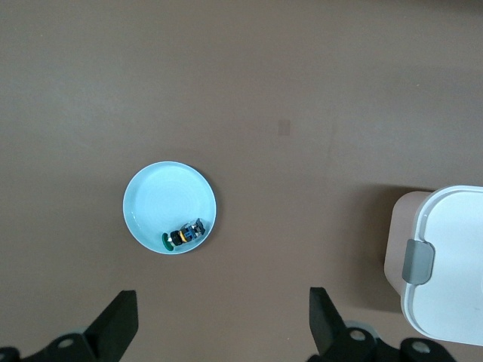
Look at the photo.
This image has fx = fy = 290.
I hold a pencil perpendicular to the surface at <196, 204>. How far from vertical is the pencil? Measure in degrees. About 1°
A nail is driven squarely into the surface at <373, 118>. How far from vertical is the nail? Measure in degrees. About 0°
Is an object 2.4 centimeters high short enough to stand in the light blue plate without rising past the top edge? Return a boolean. False
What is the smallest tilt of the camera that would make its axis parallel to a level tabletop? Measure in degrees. About 85°
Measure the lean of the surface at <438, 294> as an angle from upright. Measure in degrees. About 89°
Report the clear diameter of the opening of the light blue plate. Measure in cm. About 17.2 centimeters
